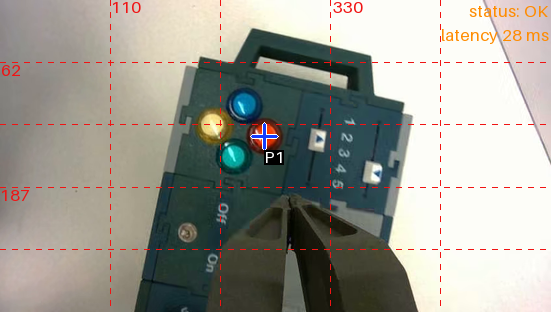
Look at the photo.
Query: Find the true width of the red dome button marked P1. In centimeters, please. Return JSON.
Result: {"value_cm": 3.1}
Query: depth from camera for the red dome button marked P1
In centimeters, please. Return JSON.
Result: {"value_cm": 24.5}
